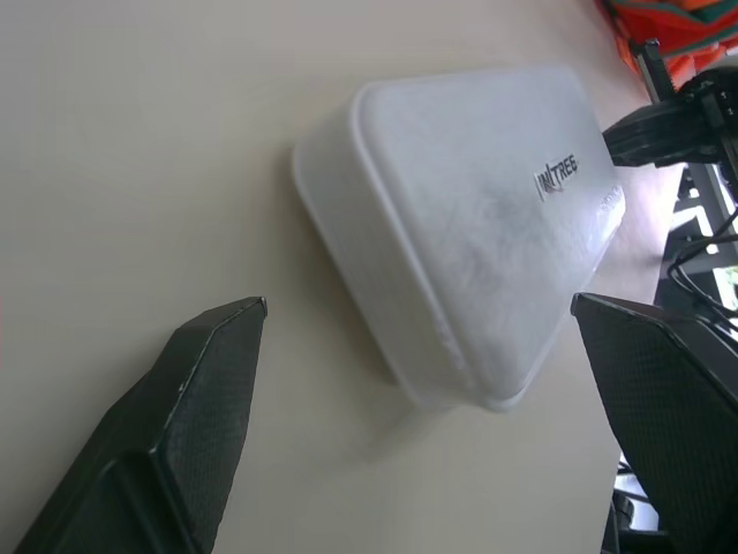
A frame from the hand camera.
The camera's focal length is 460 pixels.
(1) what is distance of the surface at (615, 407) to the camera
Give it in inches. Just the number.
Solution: 3.3
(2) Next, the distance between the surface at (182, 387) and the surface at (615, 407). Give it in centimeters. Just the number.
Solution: 7.6
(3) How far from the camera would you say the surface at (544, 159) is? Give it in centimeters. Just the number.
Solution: 15.2
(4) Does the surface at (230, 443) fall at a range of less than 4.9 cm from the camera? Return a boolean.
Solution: false
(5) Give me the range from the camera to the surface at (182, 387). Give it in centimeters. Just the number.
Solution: 6.3
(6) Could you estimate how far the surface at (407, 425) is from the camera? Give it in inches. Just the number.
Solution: 5.0
